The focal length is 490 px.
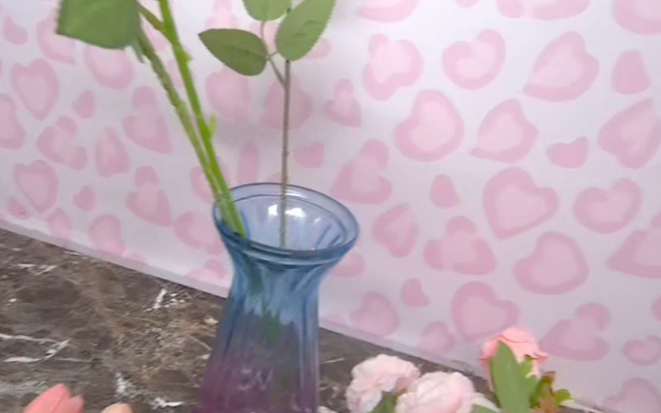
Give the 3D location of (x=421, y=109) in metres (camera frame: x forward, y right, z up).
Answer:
(0.538, 0.093, 0.097)

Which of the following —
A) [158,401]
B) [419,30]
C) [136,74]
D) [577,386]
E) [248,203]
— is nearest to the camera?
[248,203]

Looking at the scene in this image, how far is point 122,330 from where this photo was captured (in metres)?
0.514

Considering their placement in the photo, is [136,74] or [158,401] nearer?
[158,401]

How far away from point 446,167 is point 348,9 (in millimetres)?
191

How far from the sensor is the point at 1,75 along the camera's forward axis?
595 millimetres

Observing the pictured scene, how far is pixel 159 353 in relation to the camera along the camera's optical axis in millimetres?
500

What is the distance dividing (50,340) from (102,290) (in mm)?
96

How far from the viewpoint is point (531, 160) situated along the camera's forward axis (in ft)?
1.766

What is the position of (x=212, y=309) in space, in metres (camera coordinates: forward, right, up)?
(0.580, -0.147, -0.117)

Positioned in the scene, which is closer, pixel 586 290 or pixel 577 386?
pixel 586 290

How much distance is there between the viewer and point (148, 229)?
638mm

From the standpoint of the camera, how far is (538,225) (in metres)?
0.559

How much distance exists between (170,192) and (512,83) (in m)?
0.414

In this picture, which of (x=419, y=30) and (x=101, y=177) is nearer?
(x=419, y=30)

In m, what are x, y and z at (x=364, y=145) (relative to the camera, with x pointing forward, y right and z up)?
(0.561, 0.034, 0.065)

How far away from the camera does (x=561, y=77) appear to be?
19.97 inches

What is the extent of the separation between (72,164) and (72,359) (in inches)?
10.64

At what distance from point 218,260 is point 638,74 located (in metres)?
0.494

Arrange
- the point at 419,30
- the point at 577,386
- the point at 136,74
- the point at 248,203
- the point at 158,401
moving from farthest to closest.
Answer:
1. the point at 577,386
2. the point at 136,74
3. the point at 419,30
4. the point at 158,401
5. the point at 248,203

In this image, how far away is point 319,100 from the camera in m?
0.552

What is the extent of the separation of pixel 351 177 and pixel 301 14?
24.4 centimetres

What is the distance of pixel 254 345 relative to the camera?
339mm
